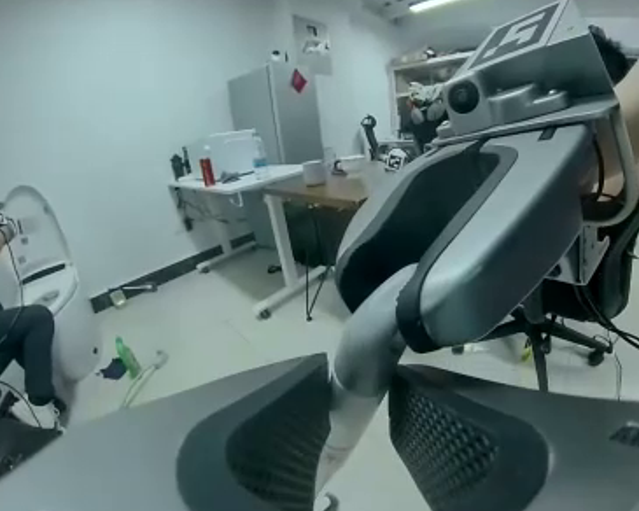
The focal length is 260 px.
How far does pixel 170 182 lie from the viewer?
1.862 meters

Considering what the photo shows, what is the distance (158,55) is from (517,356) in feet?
9.669

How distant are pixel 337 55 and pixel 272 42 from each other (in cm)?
80.9

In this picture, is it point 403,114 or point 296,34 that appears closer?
point 296,34

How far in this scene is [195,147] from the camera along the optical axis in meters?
1.522

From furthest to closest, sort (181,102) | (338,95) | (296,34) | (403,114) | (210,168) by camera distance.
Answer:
(403,114) > (338,95) > (296,34) > (181,102) > (210,168)

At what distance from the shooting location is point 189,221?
2147 millimetres

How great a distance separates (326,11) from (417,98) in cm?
168.4

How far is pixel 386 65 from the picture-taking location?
3276 millimetres

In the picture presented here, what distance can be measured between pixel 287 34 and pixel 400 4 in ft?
7.816

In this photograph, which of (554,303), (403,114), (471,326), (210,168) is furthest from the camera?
(403,114)

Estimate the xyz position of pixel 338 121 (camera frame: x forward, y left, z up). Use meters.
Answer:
(2.790, -0.196, 1.538)

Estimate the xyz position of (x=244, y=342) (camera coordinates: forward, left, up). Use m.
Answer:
(1.411, 0.407, -0.469)

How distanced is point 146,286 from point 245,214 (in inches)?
41.51

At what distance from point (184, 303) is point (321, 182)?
137.6 centimetres

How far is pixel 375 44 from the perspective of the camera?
9.844 ft

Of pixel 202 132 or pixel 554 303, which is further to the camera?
pixel 202 132

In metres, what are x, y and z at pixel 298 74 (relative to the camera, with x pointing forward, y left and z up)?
(1.817, 0.203, 1.428)

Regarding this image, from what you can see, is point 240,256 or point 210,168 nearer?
point 210,168

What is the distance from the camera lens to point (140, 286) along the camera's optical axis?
1.970m

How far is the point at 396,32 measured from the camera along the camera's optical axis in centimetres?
329.6

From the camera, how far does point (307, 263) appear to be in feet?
6.510

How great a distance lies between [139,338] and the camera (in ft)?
4.883
